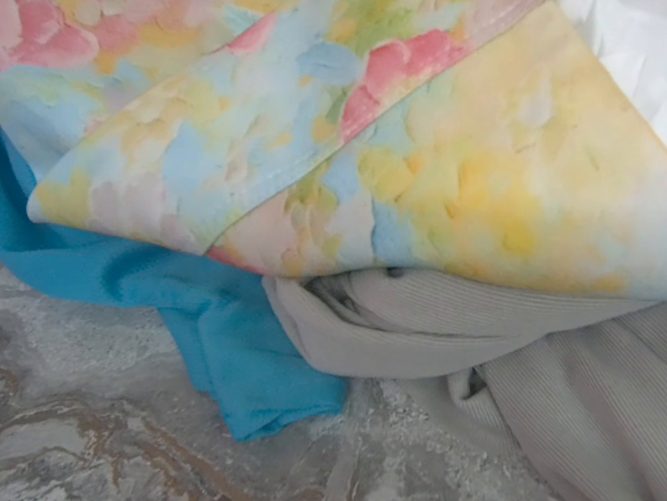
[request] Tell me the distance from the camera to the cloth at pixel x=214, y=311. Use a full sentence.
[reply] Measured from the camera, the cloth at pixel x=214, y=311 is 202mm away.
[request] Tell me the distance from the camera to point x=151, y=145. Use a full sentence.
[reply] Measured from the camera, point x=151, y=145 is 185mm away.
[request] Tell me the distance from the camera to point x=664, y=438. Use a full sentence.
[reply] Measured from the camera, point x=664, y=438 is 125mm away.
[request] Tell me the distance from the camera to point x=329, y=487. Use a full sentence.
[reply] Measured from the camera, point x=329, y=487 is 170mm away.
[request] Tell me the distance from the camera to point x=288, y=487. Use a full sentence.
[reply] Measured from the camera, point x=288, y=487 is 173mm away.
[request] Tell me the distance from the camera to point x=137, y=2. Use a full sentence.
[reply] Measured from the camera, point x=137, y=2 is 220mm away.
